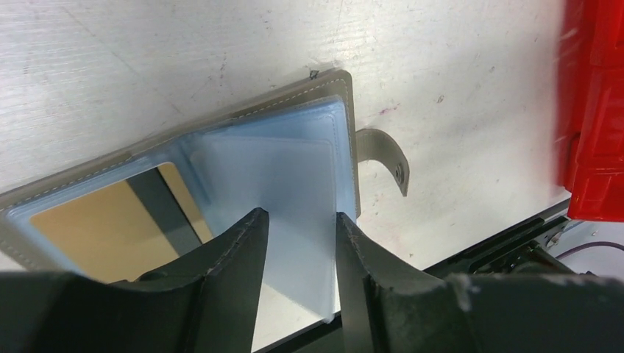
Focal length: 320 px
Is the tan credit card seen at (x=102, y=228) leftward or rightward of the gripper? The tan credit card seen at (x=102, y=228) lies to the gripper's left.
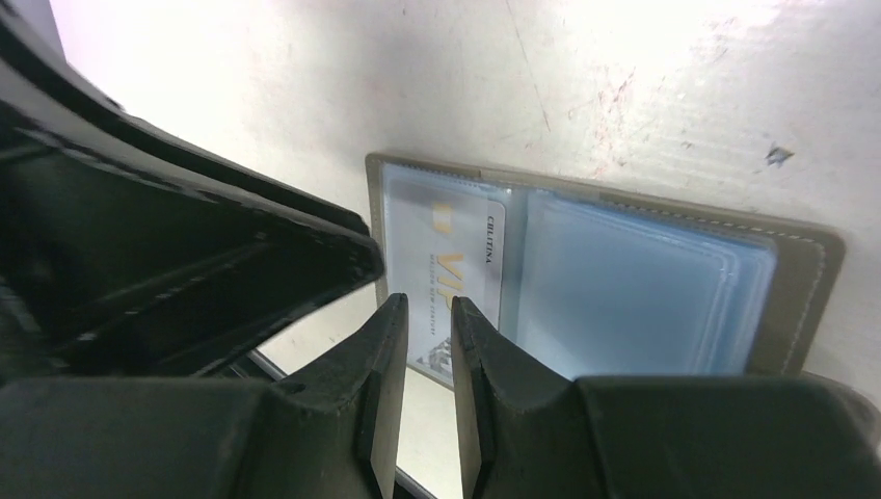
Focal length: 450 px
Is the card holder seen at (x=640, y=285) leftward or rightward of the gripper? The card holder seen at (x=640, y=285) lies to the gripper's right.
